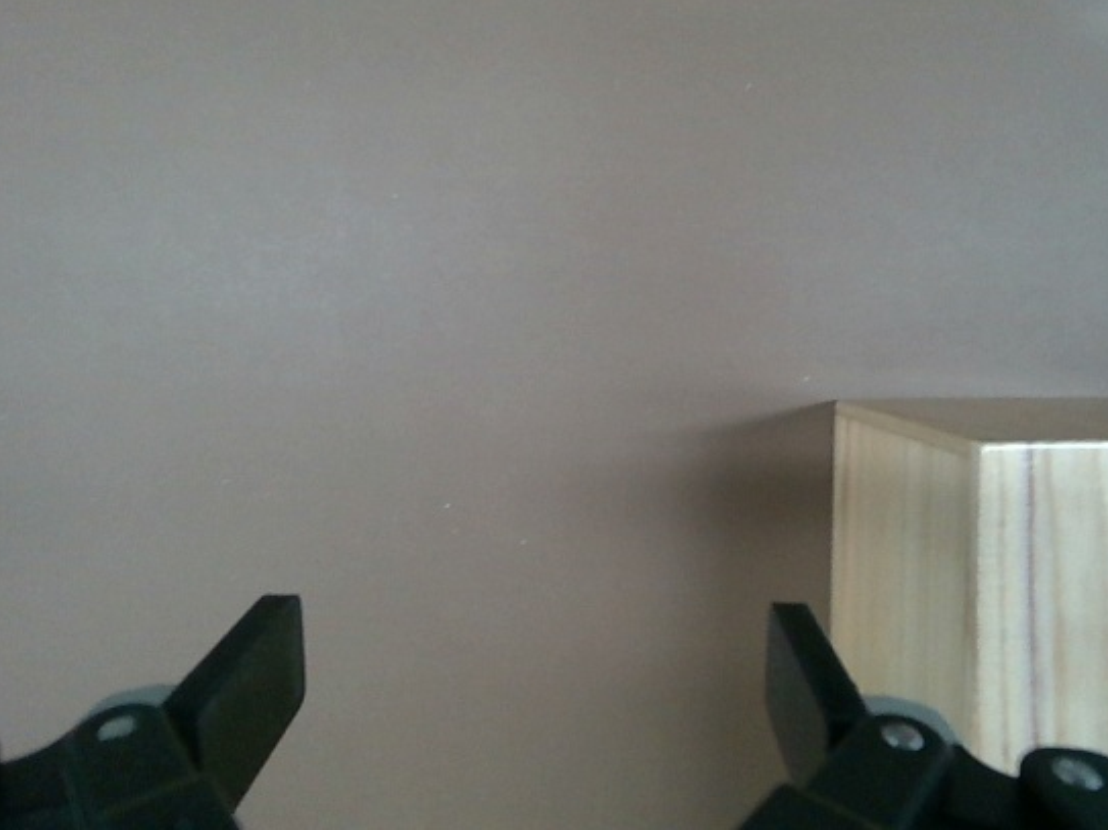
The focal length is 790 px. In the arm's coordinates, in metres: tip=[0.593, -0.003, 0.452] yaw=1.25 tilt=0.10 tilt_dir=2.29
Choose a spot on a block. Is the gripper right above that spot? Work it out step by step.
Block: pixel (1035, 545)
Where the gripper would land: (545, 427)
Offset right in the image ≈ 0.267 m
Offset up in the image ≈ -0.051 m
Image right, in the arm's axes = (cos(yaw), sin(yaw)) = (cos(1.25), sin(1.25)) = (0.315, 0.949)
Image up, in the arm's axes = (-sin(yaw), cos(yaw)) = (-0.949, 0.315)
Move = offset right × image right + offset up × image up = 0.267 × (0.315, 0.949) + (-0.051) × (-0.949, 0.315) = (0.133, 0.237) m
Target = tip + move = (0.593, -0.003) + (0.133, 0.237) = (0.726, 0.234) m
Distance to move = √(0.133² + 0.237²) = 0.272 m
Lined up (within 0.02 m)? 0.272 ≥ 0.02, so no
